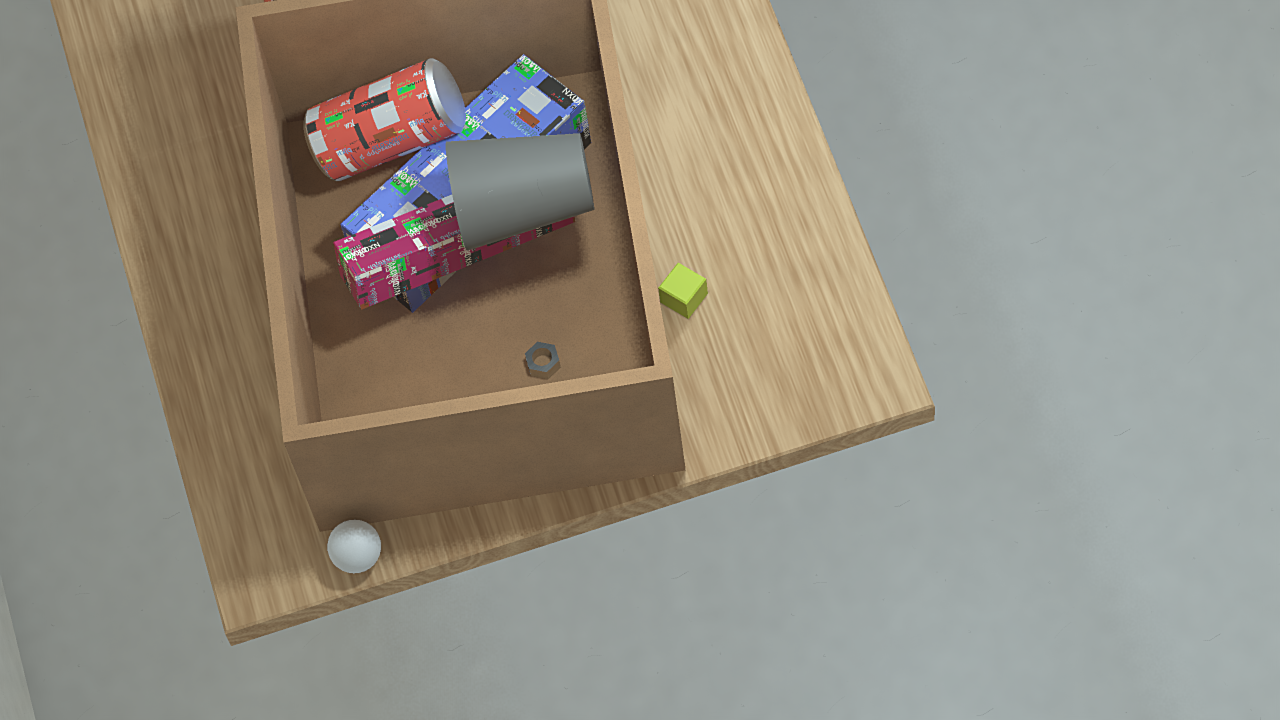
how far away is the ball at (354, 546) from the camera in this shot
8.1 feet

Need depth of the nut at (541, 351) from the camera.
8.4 feet

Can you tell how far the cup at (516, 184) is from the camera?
8.0 feet

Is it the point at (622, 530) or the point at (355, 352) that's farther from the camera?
the point at (622, 530)

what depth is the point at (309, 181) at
8.7 feet

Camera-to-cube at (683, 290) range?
8.4 feet

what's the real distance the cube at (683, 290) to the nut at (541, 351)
0.4 feet

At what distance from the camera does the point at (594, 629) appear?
11.4 feet

